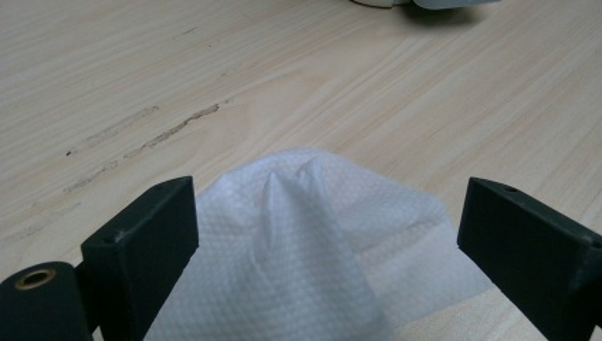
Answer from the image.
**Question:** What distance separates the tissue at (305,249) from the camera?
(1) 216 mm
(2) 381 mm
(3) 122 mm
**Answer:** (3) 122 mm

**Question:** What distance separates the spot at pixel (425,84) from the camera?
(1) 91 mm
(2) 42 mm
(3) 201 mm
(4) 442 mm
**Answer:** (3) 201 mm

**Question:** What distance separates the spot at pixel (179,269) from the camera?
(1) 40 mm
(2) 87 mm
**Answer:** (2) 87 mm

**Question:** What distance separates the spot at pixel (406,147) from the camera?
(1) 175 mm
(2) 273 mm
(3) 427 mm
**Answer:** (1) 175 mm

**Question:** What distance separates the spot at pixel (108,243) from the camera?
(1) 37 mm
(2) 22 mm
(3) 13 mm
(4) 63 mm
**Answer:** (4) 63 mm

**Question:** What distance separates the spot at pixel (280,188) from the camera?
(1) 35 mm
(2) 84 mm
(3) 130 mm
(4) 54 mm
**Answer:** (3) 130 mm

